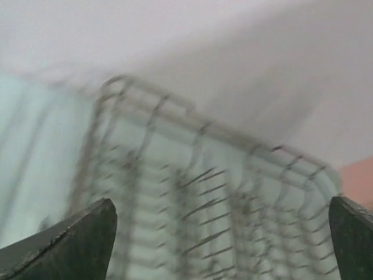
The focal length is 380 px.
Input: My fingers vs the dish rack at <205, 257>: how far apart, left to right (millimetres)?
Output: Left by 28 mm.
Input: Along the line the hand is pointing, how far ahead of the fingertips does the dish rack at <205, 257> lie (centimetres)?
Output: 15 cm.
